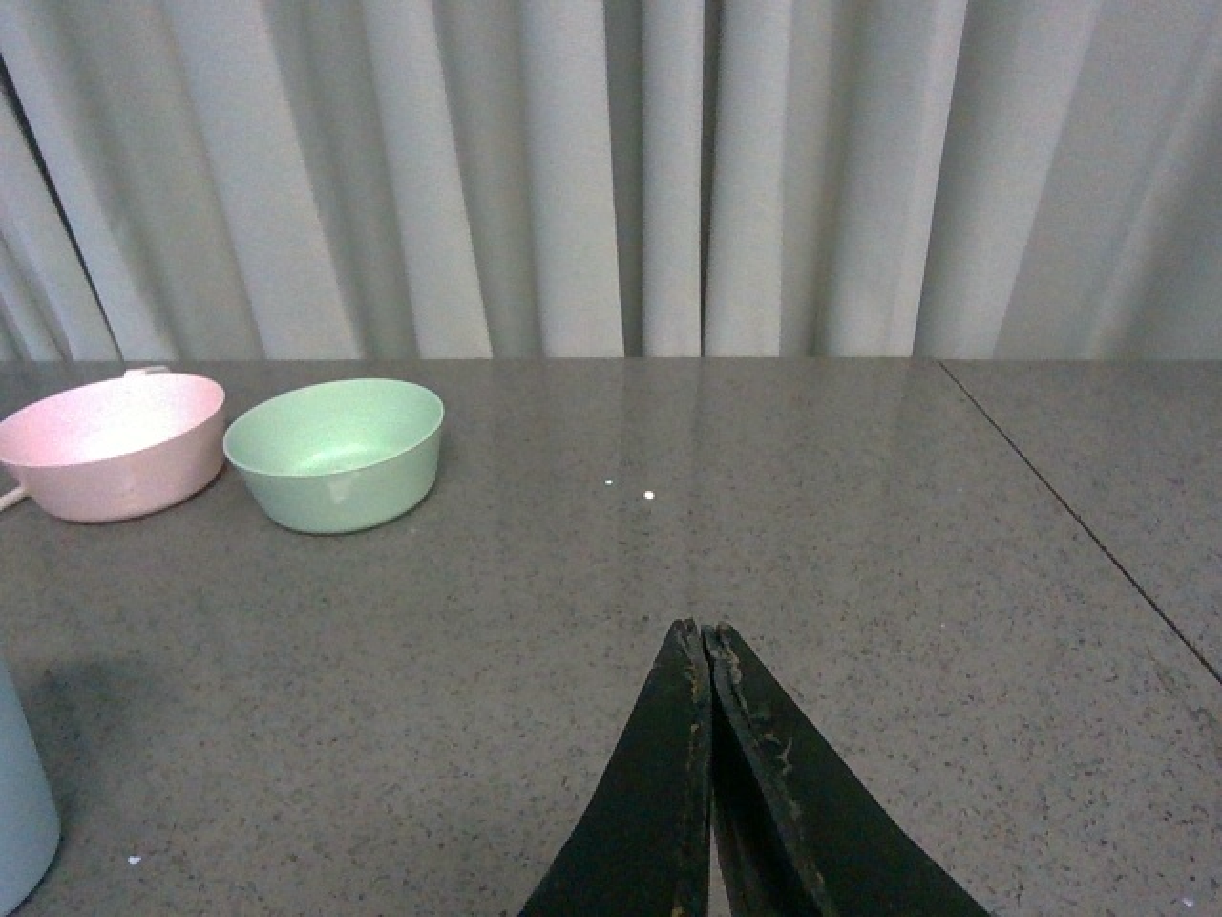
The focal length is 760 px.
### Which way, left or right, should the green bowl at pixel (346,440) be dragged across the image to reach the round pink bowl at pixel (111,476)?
Left

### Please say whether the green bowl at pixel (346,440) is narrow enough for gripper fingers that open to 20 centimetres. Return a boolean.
True

